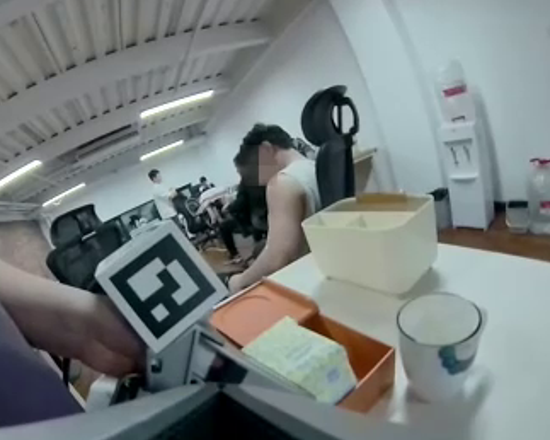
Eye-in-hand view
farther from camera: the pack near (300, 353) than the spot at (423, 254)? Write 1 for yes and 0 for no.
0
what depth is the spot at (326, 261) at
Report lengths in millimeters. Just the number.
502
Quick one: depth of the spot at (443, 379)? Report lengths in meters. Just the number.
0.196
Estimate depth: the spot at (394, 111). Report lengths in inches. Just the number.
100.8
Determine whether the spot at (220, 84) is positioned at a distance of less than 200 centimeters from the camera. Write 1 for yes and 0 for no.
0
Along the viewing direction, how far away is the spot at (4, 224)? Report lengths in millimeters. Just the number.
3661
